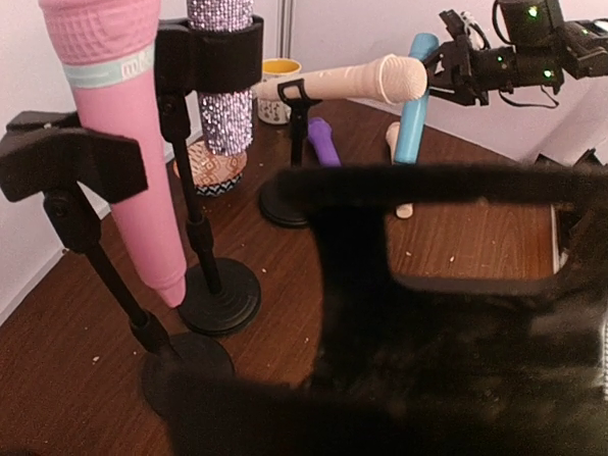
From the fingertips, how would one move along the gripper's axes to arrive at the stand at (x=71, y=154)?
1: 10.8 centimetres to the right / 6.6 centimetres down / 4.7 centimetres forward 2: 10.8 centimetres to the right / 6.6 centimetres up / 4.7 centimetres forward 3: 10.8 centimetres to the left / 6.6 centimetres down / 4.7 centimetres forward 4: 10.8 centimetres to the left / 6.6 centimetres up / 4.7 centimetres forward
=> 4: 10.8 centimetres to the left / 6.6 centimetres up / 4.7 centimetres forward
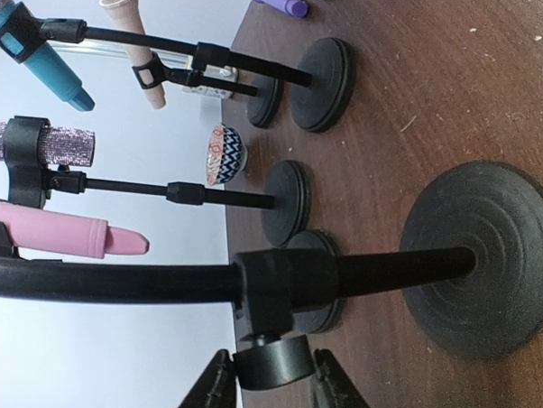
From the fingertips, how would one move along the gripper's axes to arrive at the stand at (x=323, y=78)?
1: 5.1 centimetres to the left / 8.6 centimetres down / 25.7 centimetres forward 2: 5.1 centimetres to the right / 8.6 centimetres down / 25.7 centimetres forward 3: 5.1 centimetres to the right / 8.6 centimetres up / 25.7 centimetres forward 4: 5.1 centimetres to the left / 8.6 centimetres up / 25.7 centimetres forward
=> 3: 5.1 centimetres to the right / 8.6 centimetres up / 25.7 centimetres forward
